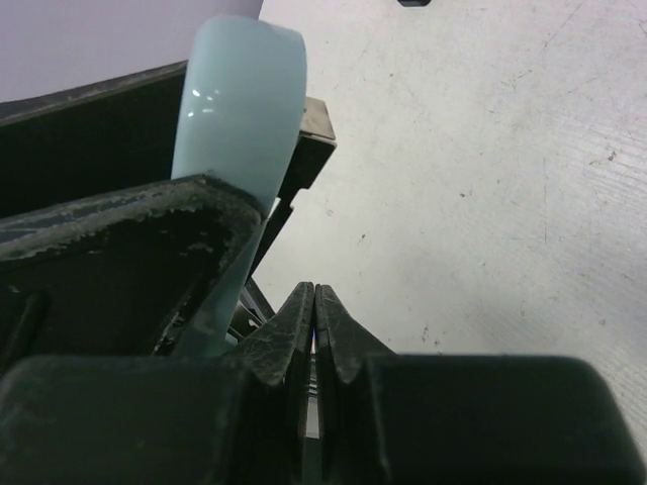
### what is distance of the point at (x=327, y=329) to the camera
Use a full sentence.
The point at (x=327, y=329) is at a depth of 0.095 m.

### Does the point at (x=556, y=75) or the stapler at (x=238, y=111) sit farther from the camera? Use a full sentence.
Between the point at (x=556, y=75) and the stapler at (x=238, y=111), the one lying at greater depth is the point at (x=556, y=75).

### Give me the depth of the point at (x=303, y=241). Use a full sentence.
The point at (x=303, y=241) is at a depth of 0.408 m.

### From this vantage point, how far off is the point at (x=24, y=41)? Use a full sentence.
The point at (x=24, y=41) is at a depth of 0.467 m.

